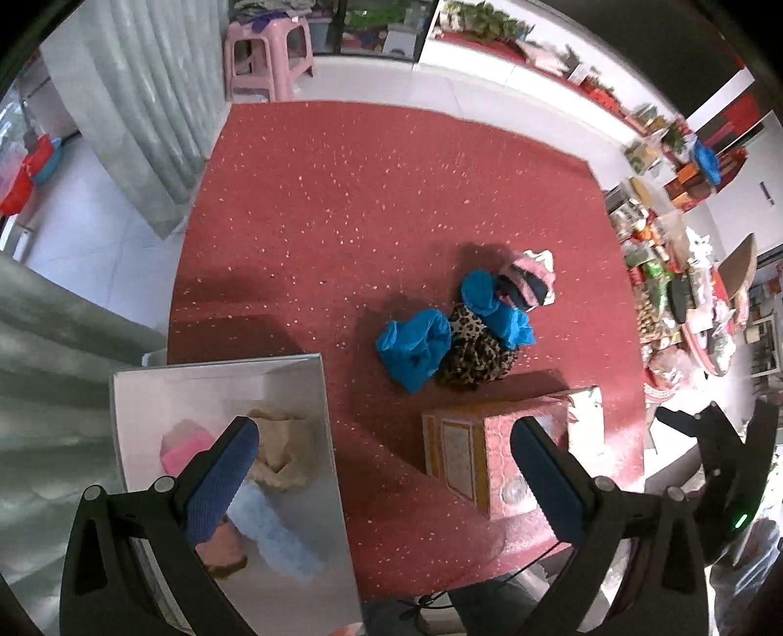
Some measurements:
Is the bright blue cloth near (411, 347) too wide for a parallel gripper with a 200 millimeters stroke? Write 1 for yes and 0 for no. 0
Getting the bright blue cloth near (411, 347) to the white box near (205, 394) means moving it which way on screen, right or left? left
